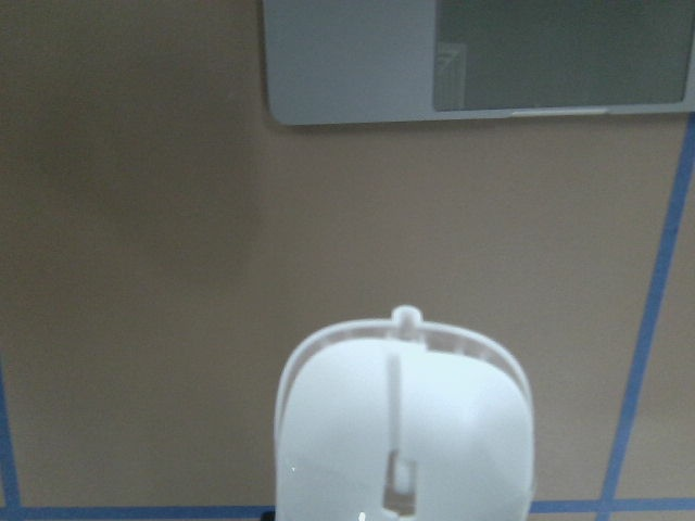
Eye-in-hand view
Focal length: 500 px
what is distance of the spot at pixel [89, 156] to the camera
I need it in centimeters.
approx. 25.6 centimeters
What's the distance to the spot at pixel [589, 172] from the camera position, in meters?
approx. 0.272 meters
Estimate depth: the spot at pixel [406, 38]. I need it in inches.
approx. 9.7 inches
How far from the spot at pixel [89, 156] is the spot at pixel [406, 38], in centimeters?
approx. 17.0 centimeters
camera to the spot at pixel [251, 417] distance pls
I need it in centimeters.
approx. 30.5 centimeters
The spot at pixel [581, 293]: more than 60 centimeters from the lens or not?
no
